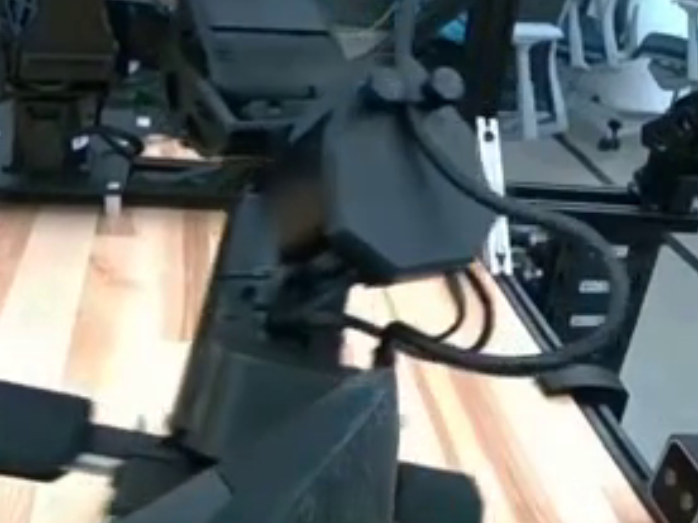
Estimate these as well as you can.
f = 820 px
Can you tell how far the point at (x=69, y=185) is from the camera?
(1) 72.0 centimeters (2) 46.4 centimeters
(1) 72.0 centimeters
Would the point at (x=102, y=337) be farther from the viewpoint than the point at (x=221, y=24)?
(1) Yes (2) No
(1) Yes
Is it the point at (x=479, y=195) or the point at (x=587, y=56) that's farther from the camera?
(1) the point at (x=479, y=195) (2) the point at (x=587, y=56)
(2) the point at (x=587, y=56)
